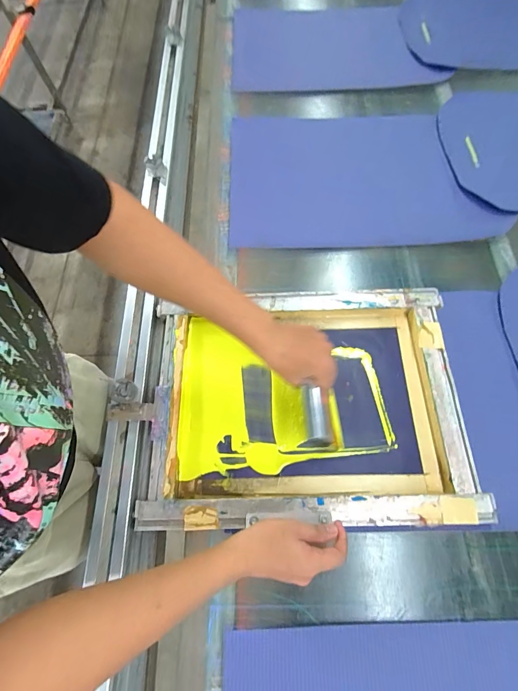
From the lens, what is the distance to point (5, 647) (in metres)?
0.261

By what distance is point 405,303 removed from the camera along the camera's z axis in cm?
58.8

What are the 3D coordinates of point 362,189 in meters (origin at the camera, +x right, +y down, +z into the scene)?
(0.275, -0.415, 0.877)

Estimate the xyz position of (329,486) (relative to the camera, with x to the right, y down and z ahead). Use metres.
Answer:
(0.107, 0.213, 0.498)

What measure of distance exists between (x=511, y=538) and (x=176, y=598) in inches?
18.18

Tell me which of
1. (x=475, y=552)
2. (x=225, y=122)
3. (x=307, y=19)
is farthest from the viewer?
(x=307, y=19)

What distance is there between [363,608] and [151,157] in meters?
0.917

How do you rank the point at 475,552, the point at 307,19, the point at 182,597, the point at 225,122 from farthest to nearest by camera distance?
the point at 307,19, the point at 225,122, the point at 475,552, the point at 182,597

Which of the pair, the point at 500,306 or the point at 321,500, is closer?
the point at 321,500

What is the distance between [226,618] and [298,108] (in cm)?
107.7

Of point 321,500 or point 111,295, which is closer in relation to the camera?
point 321,500

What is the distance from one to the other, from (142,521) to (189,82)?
3.546ft

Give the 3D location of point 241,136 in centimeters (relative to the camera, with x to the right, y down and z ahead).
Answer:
(-4.5, -54.4, 85.9)

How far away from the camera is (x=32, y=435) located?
0.325m

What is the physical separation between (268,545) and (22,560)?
1.147 feet

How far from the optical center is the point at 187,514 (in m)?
0.469

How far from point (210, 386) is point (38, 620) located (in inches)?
13.73

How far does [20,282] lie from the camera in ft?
0.986

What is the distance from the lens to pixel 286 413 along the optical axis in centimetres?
54.0

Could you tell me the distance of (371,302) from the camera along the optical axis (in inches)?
23.08

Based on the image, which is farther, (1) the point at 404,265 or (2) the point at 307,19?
(2) the point at 307,19

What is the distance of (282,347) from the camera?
0.408 metres

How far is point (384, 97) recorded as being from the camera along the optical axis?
2.694ft
